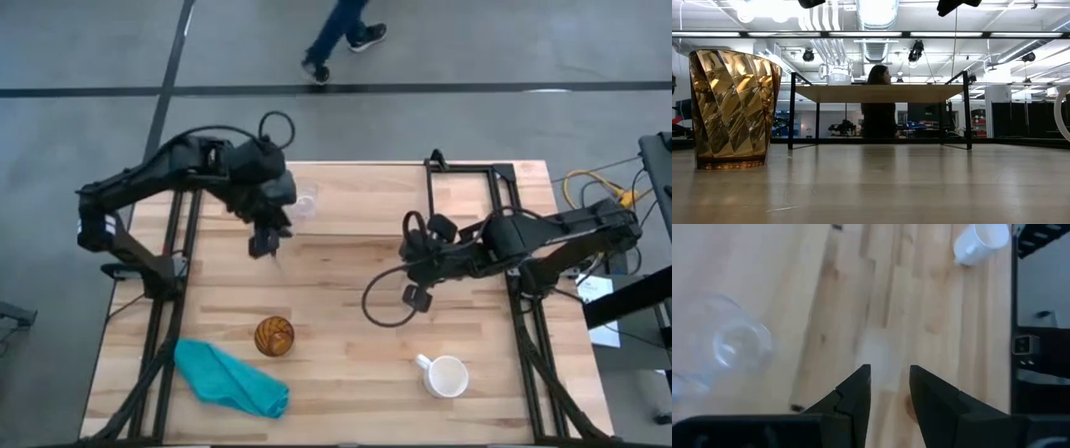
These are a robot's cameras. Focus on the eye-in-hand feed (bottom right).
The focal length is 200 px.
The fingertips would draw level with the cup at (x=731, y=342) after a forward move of 5.1 inches.
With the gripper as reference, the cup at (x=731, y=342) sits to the left.
